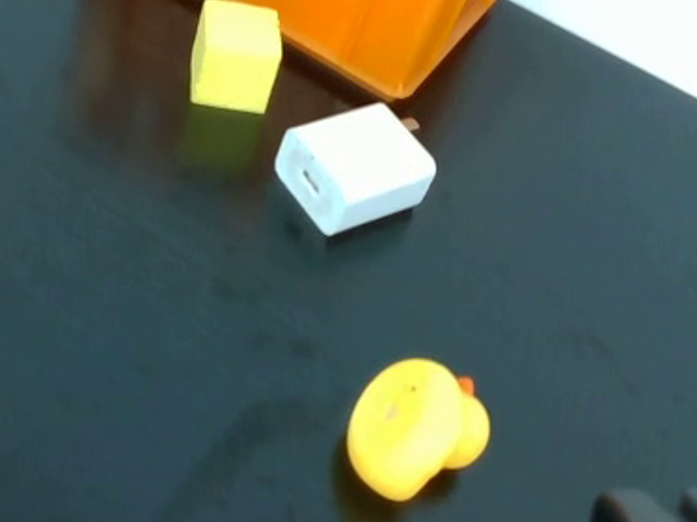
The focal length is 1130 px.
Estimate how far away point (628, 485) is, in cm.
42.9
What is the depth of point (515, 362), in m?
0.456
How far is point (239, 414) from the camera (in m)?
0.412
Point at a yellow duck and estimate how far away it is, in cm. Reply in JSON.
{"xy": [414, 427], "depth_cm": 38.5}
